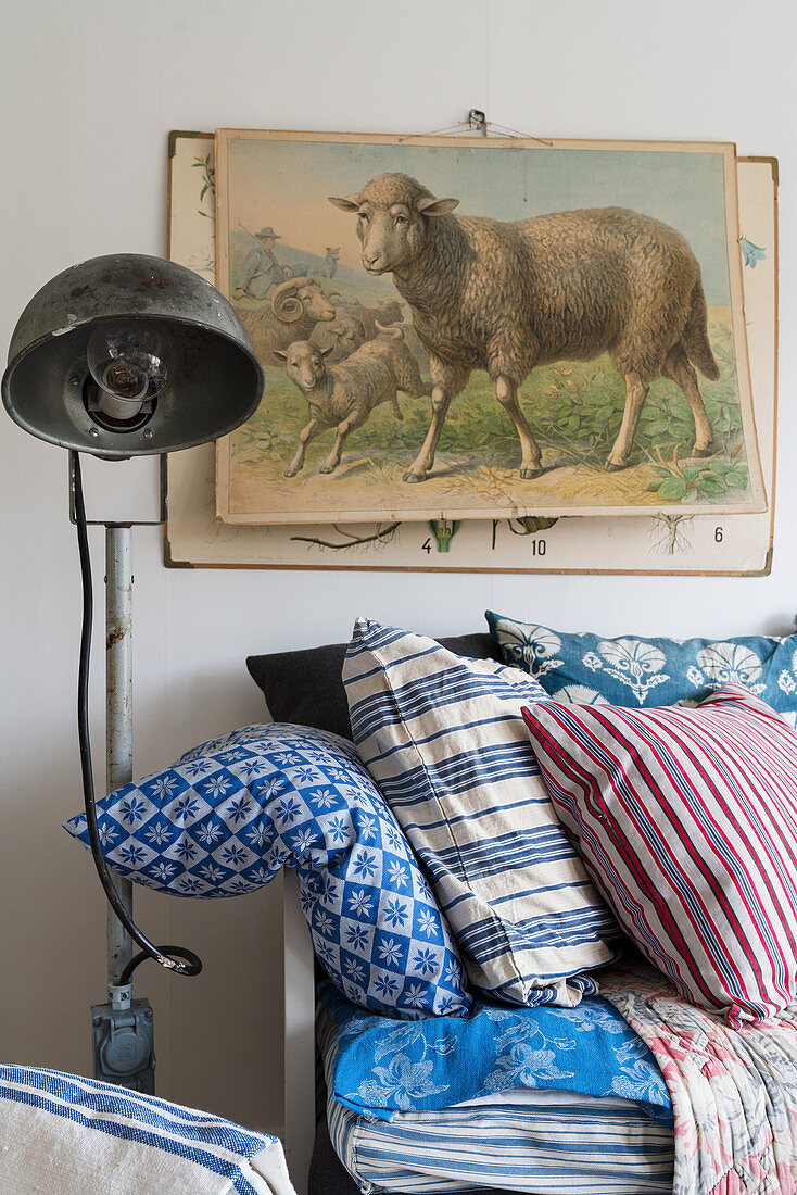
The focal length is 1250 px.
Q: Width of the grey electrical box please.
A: Approx. 0.06 metres.
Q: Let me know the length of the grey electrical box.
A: Approx. 0.09 metres.
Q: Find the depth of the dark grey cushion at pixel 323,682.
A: Approx. 1.54 metres.
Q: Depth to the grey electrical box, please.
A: Approx. 1.21 metres.
